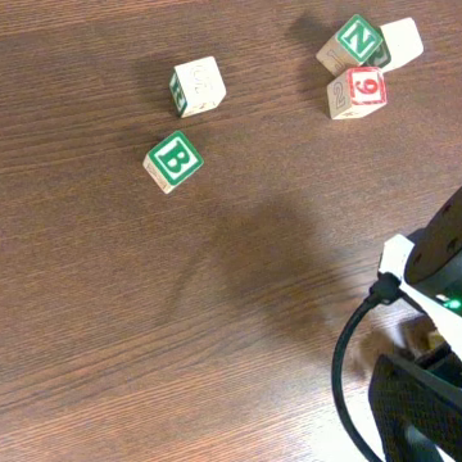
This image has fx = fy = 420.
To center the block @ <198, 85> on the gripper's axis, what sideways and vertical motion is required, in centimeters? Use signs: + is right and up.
(2.1, 3.5)
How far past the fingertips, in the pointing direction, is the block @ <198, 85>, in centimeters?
24.3
